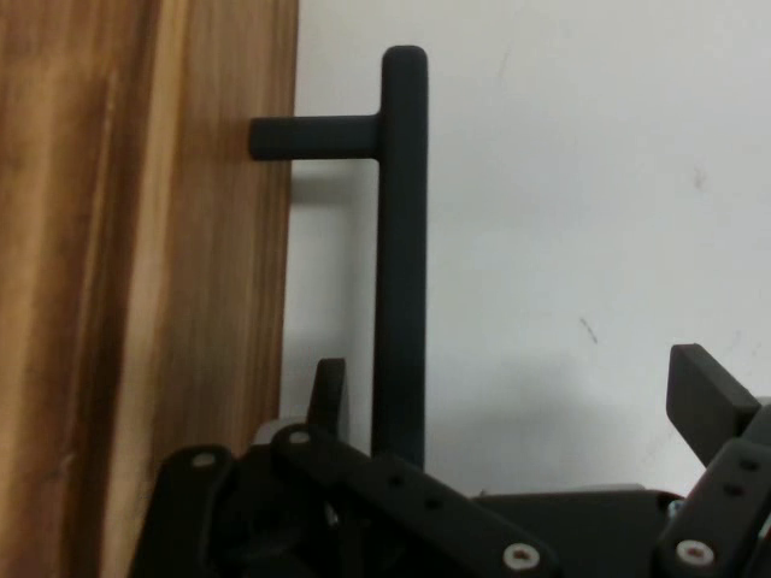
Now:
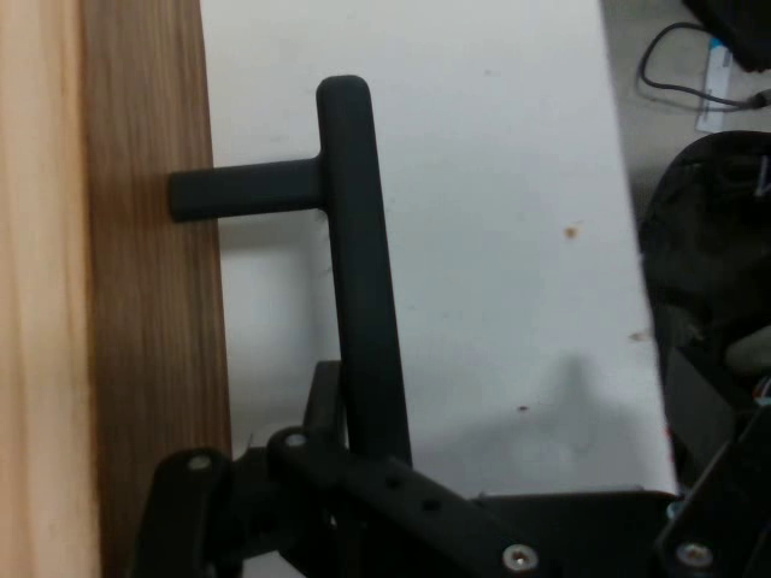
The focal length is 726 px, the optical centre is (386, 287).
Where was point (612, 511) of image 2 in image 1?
on the gripper
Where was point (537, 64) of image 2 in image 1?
out of view
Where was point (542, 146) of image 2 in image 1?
out of view
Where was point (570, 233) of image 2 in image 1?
out of view
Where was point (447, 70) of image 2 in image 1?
out of view
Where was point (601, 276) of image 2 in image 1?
out of view
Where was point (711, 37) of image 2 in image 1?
out of view
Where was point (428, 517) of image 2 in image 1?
on the gripper
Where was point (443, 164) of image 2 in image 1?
out of view
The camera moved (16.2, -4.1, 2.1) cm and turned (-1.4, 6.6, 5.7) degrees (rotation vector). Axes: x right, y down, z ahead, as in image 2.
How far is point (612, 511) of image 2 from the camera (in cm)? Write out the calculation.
Same point in image 1: it moves with the camera, so can't triangulate
Depth by eye: about 11.4 cm
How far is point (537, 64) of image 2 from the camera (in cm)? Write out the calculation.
Same point in image 1: out of view, so can't triangulate
Depth by eye: about 25.6 cm
